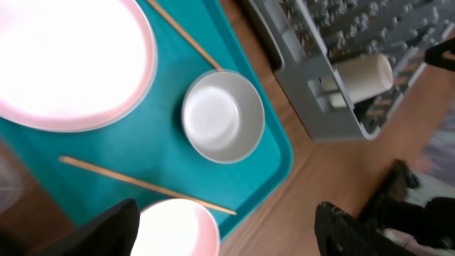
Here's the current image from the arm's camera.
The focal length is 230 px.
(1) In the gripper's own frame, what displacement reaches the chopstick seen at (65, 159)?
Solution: 0.183 meters left, 0.072 meters down, 0.145 meters forward
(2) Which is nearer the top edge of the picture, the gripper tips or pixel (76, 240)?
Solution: the gripper tips
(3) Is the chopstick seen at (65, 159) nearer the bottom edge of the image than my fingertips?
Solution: no
